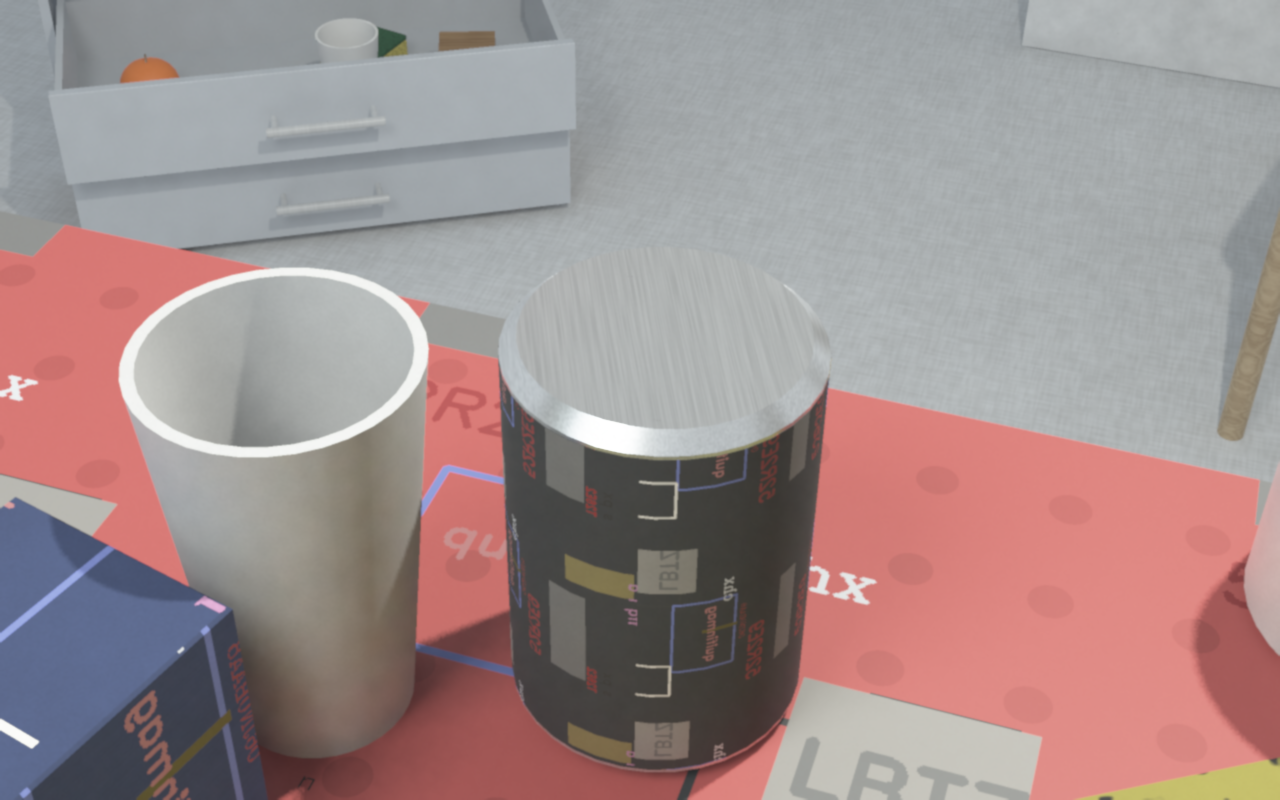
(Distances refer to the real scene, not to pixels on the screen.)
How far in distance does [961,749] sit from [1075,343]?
167.8 cm

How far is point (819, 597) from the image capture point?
49.6 centimetres

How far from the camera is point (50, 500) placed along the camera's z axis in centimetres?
52.1

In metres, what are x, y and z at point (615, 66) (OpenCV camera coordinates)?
(-0.034, -0.463, 2.547)

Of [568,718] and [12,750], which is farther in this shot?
[568,718]

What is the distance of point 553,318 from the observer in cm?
40.8

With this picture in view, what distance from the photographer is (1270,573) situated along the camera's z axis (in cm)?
47.8

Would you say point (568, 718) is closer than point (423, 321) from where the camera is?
Yes

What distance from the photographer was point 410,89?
6.776 ft

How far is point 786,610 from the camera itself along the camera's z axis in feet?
1.41

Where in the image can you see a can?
(660, 502)

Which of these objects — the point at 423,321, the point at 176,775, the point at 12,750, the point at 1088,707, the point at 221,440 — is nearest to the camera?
the point at 12,750

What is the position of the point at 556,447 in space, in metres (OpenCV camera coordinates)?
(-0.018, 0.010, 0.388)

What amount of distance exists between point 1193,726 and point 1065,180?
1.95 meters

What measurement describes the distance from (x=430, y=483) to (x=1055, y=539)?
17.8cm

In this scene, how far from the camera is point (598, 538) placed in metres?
0.40

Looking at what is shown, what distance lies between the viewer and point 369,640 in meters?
0.43

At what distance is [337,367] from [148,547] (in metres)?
0.11
